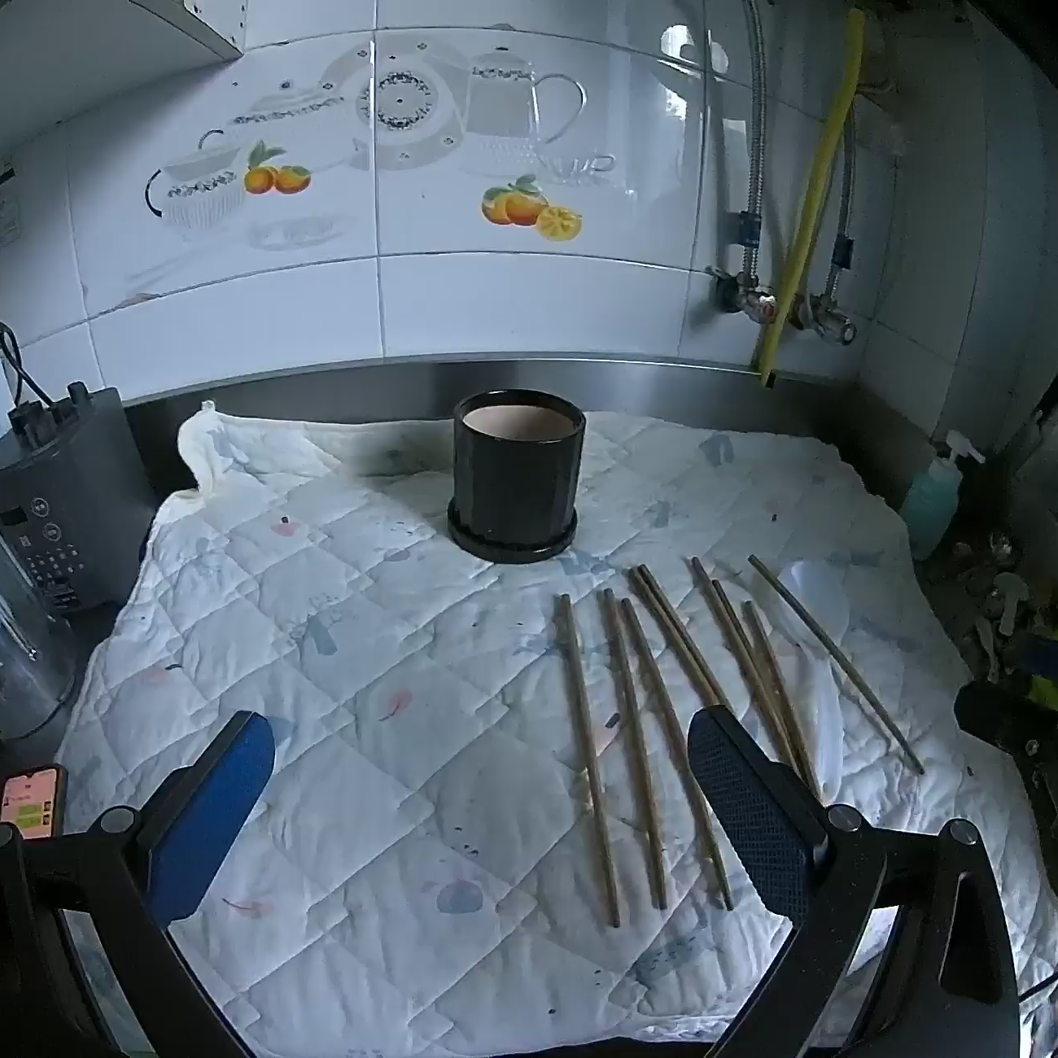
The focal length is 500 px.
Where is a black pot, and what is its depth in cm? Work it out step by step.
Location: (520, 475)
Edge pixels: (454, 473), (577, 479)
Size in the image = sqrt((577 - 454)^2 + (479 - 473)^2) = 123 px
Real size ≈ 9.6 cm
Distance = focal length * real size / size in the image = 500 * 9.6 / 123 = 39.0 cm
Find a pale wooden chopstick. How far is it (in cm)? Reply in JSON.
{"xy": [566, 604], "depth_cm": 37.2}
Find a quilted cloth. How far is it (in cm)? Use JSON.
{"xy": [407, 894], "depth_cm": 21.5}
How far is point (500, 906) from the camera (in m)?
0.21
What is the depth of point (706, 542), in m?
0.43
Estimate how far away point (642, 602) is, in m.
0.38
